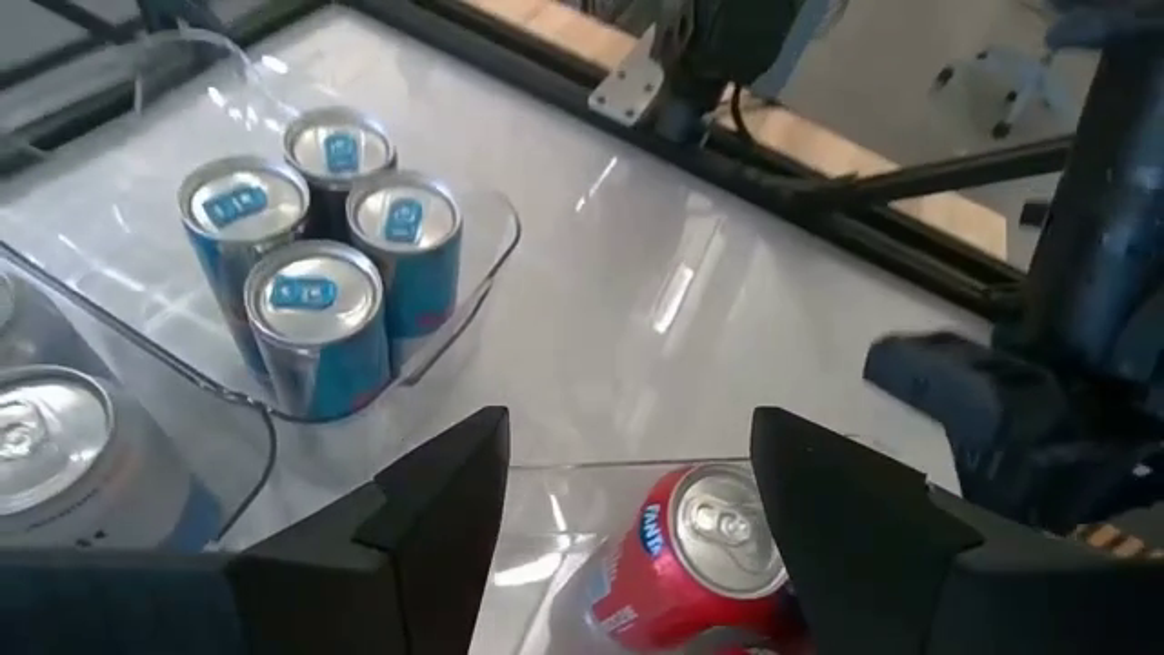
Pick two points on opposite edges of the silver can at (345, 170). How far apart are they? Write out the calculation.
Actual span ≈ 3.7 cm
Endpoints: (308, 181), (396, 157)
Span in the image = sqrt((396 - 308)^2 + (181 - 157)^2) = 91 px
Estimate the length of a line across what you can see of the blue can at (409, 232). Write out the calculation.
Actual span ≈ 7.2 cm
Endpoints: (388, 174), (442, 324)
Span in the image = sqrt((442 - 388)^2 + (324 - 174)^2) = 159 px
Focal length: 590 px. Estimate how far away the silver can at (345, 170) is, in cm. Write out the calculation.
Distance = focal length * actual span / span in the image = 590 * 3.7 / 91 = 24.0 cm
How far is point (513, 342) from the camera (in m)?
0.409
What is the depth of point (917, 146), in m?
2.143
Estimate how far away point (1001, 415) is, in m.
0.186
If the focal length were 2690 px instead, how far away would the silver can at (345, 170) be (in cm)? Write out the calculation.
Distance = focal length * actual span / span in the image = 2690 * 3.7 / 91 = 109.4 cm
